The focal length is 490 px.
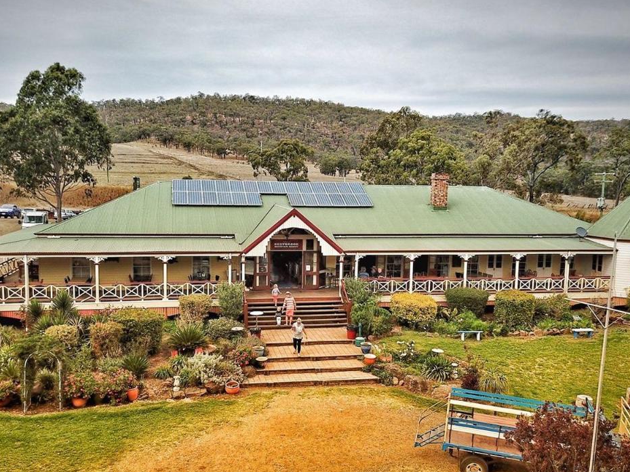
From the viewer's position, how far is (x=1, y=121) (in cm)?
3915

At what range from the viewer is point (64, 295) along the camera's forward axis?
19.6m

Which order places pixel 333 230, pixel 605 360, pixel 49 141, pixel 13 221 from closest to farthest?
1. pixel 605 360
2. pixel 333 230
3. pixel 49 141
4. pixel 13 221

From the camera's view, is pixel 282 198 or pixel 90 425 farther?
pixel 282 198

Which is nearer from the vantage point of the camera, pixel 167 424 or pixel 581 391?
pixel 167 424

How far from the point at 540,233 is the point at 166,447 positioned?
23795 millimetres

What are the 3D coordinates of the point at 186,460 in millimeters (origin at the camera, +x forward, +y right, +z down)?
(10911, -2964, 5171)

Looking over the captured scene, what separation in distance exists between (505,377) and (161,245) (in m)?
15.5

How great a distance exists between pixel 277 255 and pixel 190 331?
10.0 metres

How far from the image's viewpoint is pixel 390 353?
58.3ft

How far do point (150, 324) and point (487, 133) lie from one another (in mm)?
64874

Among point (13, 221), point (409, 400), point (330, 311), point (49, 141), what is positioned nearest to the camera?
point (409, 400)

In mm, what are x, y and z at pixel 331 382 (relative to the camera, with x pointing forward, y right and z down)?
(16043, 567, 4930)

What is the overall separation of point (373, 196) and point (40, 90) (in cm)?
2970

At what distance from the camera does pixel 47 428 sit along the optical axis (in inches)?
479

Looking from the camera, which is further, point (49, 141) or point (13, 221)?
point (13, 221)

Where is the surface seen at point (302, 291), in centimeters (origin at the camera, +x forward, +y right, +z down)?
(2383, -64, 276)

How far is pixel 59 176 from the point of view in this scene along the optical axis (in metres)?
41.9

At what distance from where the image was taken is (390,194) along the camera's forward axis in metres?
30.6

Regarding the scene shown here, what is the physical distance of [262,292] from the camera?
939 inches

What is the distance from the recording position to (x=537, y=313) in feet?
75.2

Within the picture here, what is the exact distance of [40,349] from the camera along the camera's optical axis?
1487cm

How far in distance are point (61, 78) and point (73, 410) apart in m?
35.4
